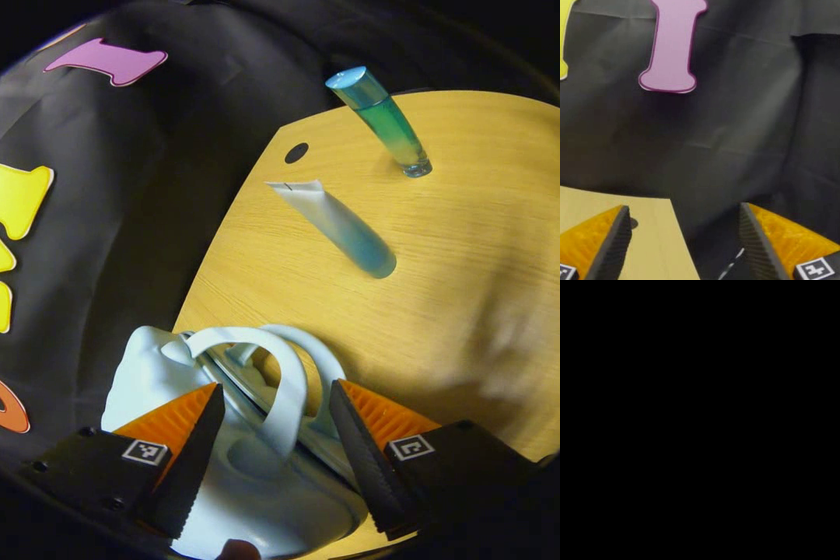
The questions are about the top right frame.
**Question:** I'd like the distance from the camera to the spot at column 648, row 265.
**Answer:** 53.0 cm

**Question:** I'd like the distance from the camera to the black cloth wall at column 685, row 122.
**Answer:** 78.6 cm

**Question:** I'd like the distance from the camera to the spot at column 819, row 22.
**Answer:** 75.5 cm

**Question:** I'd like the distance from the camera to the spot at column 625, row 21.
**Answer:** 64.2 cm

